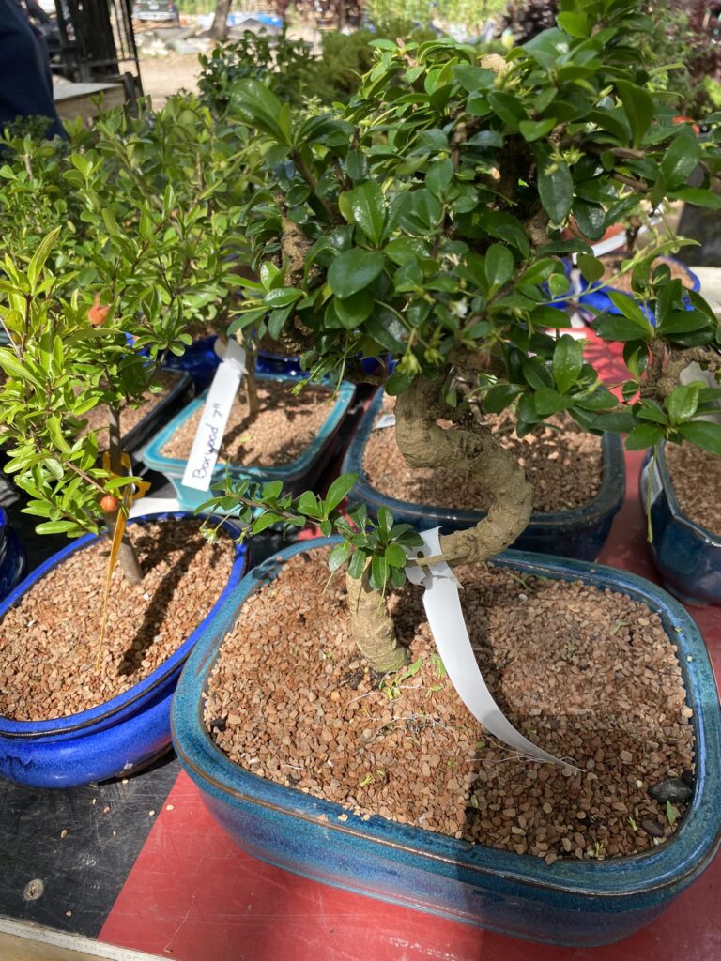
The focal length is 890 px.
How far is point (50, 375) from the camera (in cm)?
45.9
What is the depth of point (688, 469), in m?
0.69
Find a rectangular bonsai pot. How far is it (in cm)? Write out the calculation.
Pixel: (283, 473)
Opposite edges: (155, 469), (335, 434)
Size in pixels = √((335 − 155)² + (469 − 434)²) = 183 px
Actual size ≈ 14.8 cm
Depth = focal length × actual size / size in pixels = 890 × 14.8 / 183 = 72.0 cm
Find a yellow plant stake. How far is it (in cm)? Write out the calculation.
Pixel: (116, 541)
Opposite edges: (97, 672), (128, 456)
Size in pixels = √((128 − 97)² + (672 − 456)²) = 218 px
Actual size ≈ 13.5 cm
Depth = focal length × actual size / size in pixels = 890 × 13.5 / 218 = 55.1 cm
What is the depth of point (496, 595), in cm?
55.0
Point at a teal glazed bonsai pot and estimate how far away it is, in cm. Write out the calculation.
Pixel: (541, 528)
Opposite edges: (345, 471), (611, 519)
Size in pixels = √((611 − 345)² + (519 − 471)²) = 270 px
Actual size ≈ 19.2 cm
Depth = focal length × actual size / size in pixels = 890 × 19.2 / 270 = 63.3 cm
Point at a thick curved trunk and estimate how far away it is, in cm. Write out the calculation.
Pixel: (456, 544)
Opposite edges: (382, 671), (477, 423)
Size in pixels = √((477 − 382)² + (671 − 423)²) = 266 px
Actual size ≈ 13.8 cm
Depth = focal length × actual size / size in pixels = 890 × 13.8 / 266 = 46.2 cm
